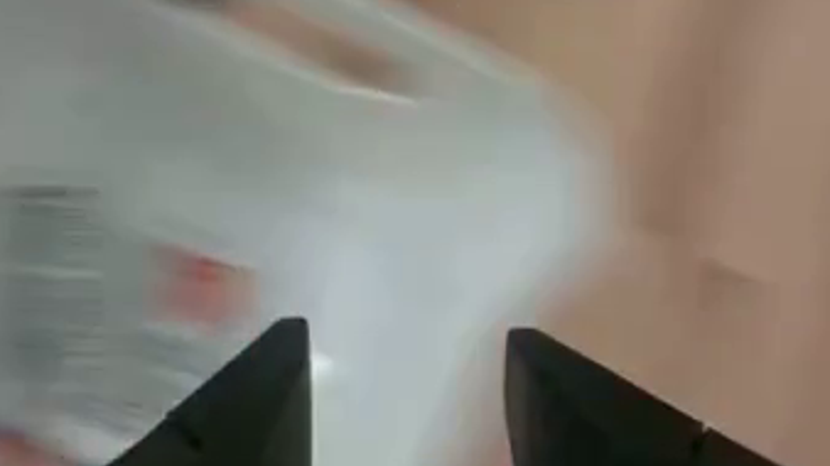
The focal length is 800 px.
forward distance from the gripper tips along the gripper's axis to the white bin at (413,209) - 0.102 m.
